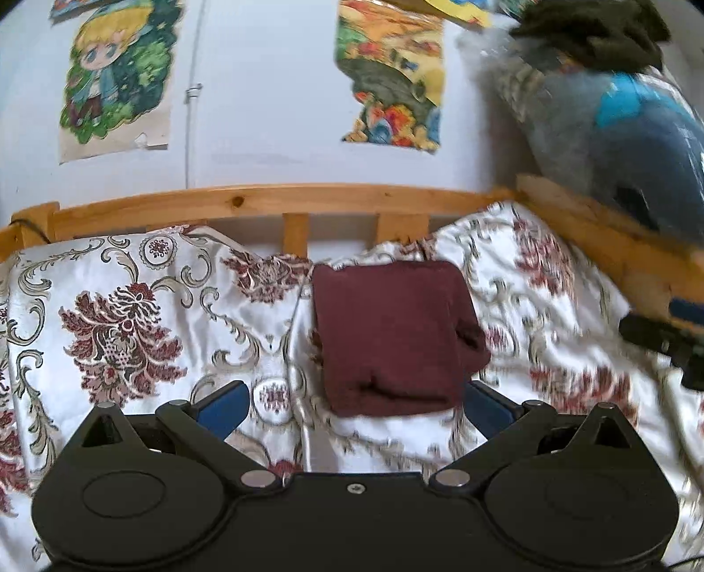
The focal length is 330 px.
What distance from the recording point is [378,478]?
59 millimetres

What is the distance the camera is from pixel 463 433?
31.4 centimetres

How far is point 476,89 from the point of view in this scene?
689 mm

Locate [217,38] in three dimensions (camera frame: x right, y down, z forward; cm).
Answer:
(-26.7, -49.6, 48.0)

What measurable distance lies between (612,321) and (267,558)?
626 millimetres

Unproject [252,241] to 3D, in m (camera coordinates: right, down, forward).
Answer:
(-0.192, -0.086, 0.614)

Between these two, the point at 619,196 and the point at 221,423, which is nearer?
the point at 221,423

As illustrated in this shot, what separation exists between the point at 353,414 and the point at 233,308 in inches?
10.06

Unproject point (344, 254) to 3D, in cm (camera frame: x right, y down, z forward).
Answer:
(-1.6, -6.6, 69.3)

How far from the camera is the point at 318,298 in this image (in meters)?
0.47

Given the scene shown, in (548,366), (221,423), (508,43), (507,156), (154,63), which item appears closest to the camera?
(221,423)

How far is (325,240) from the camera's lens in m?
0.67

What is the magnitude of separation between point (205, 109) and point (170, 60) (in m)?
0.14

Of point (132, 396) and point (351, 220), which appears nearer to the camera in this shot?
point (132, 396)

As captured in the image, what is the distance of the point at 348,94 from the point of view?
24.12 inches

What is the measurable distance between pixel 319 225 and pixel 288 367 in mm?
355

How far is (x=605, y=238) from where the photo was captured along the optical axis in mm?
514

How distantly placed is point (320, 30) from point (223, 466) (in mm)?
748

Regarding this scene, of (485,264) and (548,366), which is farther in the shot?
(485,264)

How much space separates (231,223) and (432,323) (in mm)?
418

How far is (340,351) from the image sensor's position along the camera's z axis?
13.57 inches

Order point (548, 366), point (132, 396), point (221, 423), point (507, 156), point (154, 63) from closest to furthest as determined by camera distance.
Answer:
point (221, 423), point (132, 396), point (548, 366), point (154, 63), point (507, 156)

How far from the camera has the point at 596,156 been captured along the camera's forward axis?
450 millimetres
